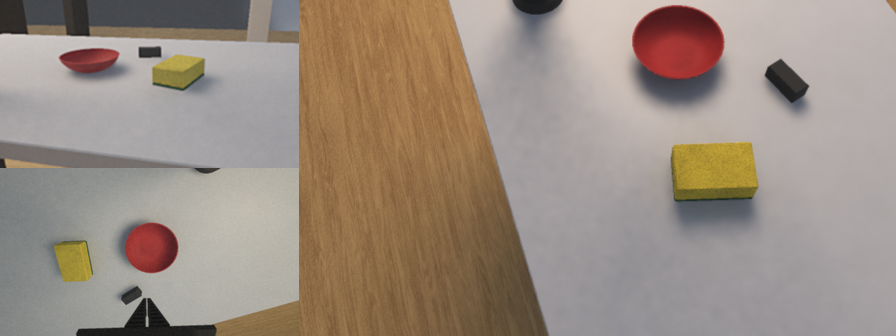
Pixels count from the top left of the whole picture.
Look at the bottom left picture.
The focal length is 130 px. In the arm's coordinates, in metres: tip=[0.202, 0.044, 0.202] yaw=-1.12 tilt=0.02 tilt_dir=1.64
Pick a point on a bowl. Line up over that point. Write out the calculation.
Bowl: at (151, 248)
Going straight down, the gripper lands at: (146, 248)
Offset right in the picture ~ 0.012 m
Offset up in the picture ~ 0.002 m
Picture right, in the arm's axes = (cos(yaw), sin(yaw)) = (cos(-1.12), sin(-1.12)) = (0.436, -0.900)
Picture up, in the arm's axes = (-sin(yaw), cos(yaw)) = (0.900, 0.436)
Move = offset right * picture right + offset up * picture up = 0.012 * (0.436, -0.900) + 0.002 * (0.900, 0.436) = (0.007, -0.010) m
New position = tip + move = (0.202, 0.044) + (0.007, -0.010) = (0.209, 0.034) m
Distance to move = sqrt(0.007**2 + (-0.010)**2) = 0.012 m
Lined up to begin with (within 0.02 m)? 0.012 < 0.02, so yes
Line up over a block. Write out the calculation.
Block: at (132, 295)
Going straight down, the gripper lands at: (146, 248)
Offset right in the picture ~ -0.046 m
Offset up in the picture ~ -0.142 m
Picture right, in the arm's axes = (cos(yaw), sin(yaw)) = (cos(-1.12), sin(-1.12)) = (0.436, -0.900)
Picture up, in the arm's axes = (-sin(yaw), cos(yaw)) = (0.900, 0.436)
Move = offset right * picture right + offset up * picture up = -0.046 * (0.436, -0.900) + (-0.142) * (0.900, 0.436) = (-0.148, -0.021) m
New position = tip + move = (0.202, 0.044) + (-0.148, -0.021) = (0.054, 0.023) m
Distance to move = sqrt((-0.148)**2 + (-0.021)**2) = 0.149 m
Lined up to begin with (within 0.02 m)? 0.149 >= 0.02, so no
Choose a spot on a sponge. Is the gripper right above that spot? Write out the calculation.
Sponge: at (73, 260)
Going straight down, the gripper lands at: (146, 248)
Offset right in the picture ~ -0.190 m
Offset up in the picture ~ -0.020 m
Picture right, in the arm's axes = (cos(yaw), sin(yaw)) = (cos(-1.12), sin(-1.12)) = (0.436, -0.900)
Picture up, in the arm's axes = (-sin(yaw), cos(yaw)) = (0.900, 0.436)
Move = offset right * picture right + offset up * picture up = -0.190 * (0.436, -0.900) + (-0.020) * (0.900, 0.436) = (-0.101, 0.162) m
New position = tip + move = (0.202, 0.044) + (-0.101, 0.162) = (0.101, 0.206) m
Distance to move = sqrt((-0.101)**2 + 0.162**2) = 0.191 m
Lined up (within 0.02 m)? 0.191 >= 0.02, so no
